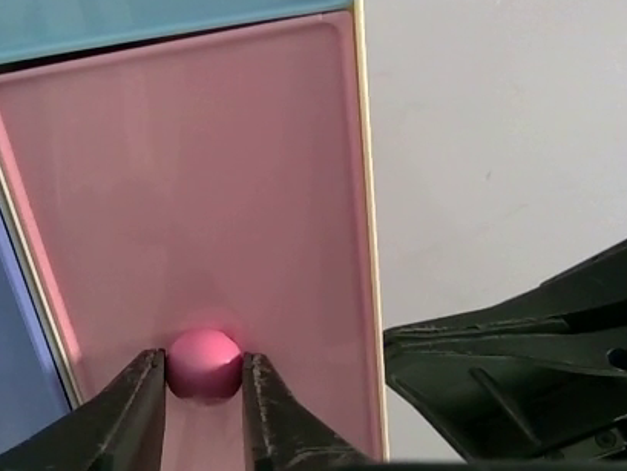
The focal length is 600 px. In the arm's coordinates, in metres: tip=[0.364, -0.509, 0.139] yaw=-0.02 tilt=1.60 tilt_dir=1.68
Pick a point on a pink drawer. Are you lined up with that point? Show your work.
Pink drawer: at (186, 178)
Spot straight below the gripper: (8, 390)
Gap right in the image ≈ -0.047 m, after correcting for the viewing angle (in raw pixels, the point is right of the landing spot)
Gap up in the image ≈ 0.011 m
Image right, in the arm's axes = (cos(yaw), sin(yaw)) = (cos(-0.02), sin(-0.02)) = (1.000, -0.020)
Image up, in the arm's axes = (-sin(yaw), cos(yaw)) = (0.020, 1.000)
Move = gap right × image right + gap up × image up = -0.047 × (1.000, -0.020) + 0.011 × (0.020, 1.000) = (-0.047, 0.012) m
Target = tip + move = (0.364, -0.509) + (-0.047, 0.012) = (0.317, -0.497) m
Length of the move = √((-0.047)² + 0.012²) = 0.049 m
Lined up (within 0.02 m)? 0.049 ≥ 0.02, so no
